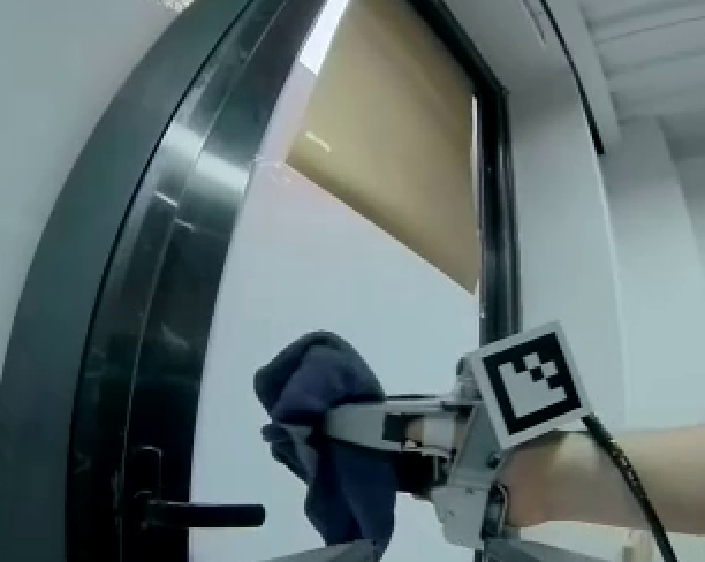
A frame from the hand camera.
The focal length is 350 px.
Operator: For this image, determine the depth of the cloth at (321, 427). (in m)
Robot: It's 0.237 meters away.
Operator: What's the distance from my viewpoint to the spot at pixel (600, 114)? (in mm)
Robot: I'd estimate 1368 millimeters.
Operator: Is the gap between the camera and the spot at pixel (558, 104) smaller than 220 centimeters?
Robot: yes
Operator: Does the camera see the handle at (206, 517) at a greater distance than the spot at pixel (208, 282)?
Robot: no
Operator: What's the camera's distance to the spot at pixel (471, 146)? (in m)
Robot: Close to 1.048 meters.
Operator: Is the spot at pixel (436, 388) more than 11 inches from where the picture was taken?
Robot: yes
